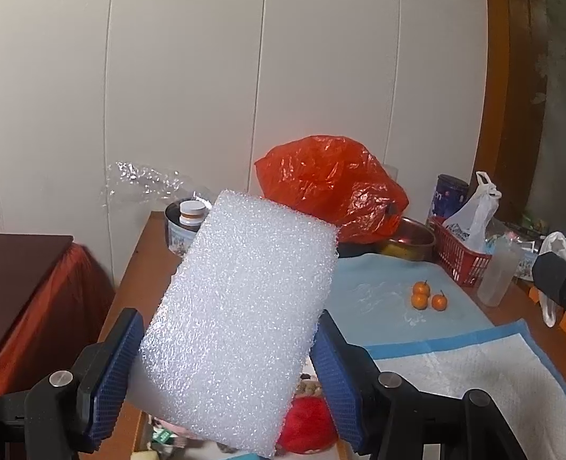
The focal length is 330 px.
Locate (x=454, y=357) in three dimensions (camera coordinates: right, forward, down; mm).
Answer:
(301, 475, 209)

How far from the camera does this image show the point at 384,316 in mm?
568

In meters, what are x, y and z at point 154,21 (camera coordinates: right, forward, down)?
(-0.295, 0.655, -0.529)

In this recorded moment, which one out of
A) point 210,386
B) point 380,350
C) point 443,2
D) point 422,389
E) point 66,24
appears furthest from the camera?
point 443,2

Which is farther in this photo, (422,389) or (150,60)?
(150,60)

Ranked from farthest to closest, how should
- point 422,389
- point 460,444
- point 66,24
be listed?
point 66,24
point 422,389
point 460,444

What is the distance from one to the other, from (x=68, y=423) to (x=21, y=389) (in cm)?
57.4

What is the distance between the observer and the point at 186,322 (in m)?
0.098

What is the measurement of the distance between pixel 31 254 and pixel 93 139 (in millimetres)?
354

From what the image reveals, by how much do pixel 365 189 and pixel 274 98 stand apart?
0.335 m

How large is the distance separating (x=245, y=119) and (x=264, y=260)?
0.762 metres

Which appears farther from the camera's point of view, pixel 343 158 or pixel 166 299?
pixel 343 158

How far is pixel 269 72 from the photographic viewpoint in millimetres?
774

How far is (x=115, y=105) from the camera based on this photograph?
718 millimetres

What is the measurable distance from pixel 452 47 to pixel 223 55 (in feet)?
2.384

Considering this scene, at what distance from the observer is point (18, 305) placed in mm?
490

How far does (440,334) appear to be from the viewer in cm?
53.2

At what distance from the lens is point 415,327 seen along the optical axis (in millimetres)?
545

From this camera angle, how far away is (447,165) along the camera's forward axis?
989 millimetres

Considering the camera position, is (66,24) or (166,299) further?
(66,24)

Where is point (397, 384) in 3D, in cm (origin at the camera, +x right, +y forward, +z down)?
(3.1, 7.6, 4.0)

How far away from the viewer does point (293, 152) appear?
29.34 inches

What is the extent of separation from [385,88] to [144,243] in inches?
30.20
